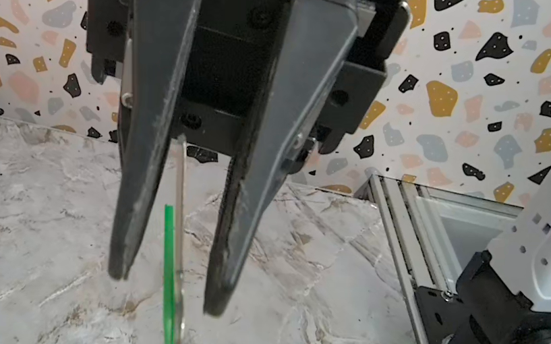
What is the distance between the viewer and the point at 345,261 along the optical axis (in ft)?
2.145

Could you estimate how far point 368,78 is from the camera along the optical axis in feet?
0.513

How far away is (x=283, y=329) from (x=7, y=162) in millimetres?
436

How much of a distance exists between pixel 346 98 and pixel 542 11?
0.624 meters

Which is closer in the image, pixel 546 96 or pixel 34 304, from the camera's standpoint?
pixel 34 304

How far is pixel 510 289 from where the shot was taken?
47.7cm

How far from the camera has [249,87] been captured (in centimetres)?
15.7

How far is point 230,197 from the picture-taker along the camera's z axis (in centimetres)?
11.5

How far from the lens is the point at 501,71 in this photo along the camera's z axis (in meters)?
0.716

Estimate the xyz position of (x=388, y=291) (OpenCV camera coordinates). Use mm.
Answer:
(132, 137, 635)

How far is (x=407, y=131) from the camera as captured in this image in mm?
773

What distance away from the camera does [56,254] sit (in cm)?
51.5

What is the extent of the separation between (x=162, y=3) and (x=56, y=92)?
0.703m

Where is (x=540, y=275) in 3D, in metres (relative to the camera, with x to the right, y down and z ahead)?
(0.214, 0.078, 0.454)

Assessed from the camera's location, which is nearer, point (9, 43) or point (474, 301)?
point (474, 301)

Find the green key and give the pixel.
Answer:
(169,278)

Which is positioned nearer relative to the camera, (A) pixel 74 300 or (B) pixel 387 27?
(B) pixel 387 27

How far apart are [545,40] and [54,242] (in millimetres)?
697
